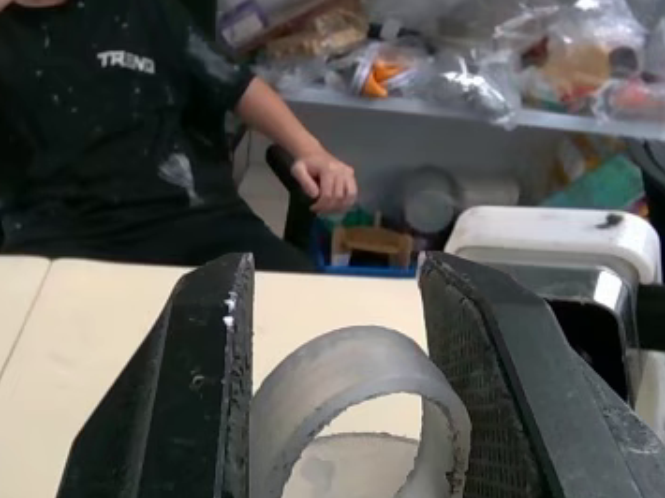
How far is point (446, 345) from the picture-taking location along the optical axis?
92 mm

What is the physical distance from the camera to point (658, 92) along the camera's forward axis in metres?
1.463

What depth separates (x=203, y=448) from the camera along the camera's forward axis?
6.2 centimetres

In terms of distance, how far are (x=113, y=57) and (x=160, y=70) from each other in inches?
2.77

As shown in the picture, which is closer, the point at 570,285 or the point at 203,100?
the point at 570,285

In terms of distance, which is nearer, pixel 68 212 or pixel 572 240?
pixel 572 240

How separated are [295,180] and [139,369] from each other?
105.0 centimetres

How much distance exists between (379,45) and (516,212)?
140.6cm

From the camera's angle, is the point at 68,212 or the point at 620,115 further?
the point at 620,115

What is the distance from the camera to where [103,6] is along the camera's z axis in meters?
0.970

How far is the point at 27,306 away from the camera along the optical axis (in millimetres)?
522

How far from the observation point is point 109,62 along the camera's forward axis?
3.190 feet

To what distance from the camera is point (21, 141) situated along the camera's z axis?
0.947 m

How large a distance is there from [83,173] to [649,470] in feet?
3.241

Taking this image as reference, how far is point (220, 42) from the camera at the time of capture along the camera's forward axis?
3.733 ft

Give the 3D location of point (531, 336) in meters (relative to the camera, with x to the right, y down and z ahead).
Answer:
(0.020, 0.009, 0.077)

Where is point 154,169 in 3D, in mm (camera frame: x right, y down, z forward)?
(-251, -111, 1018)
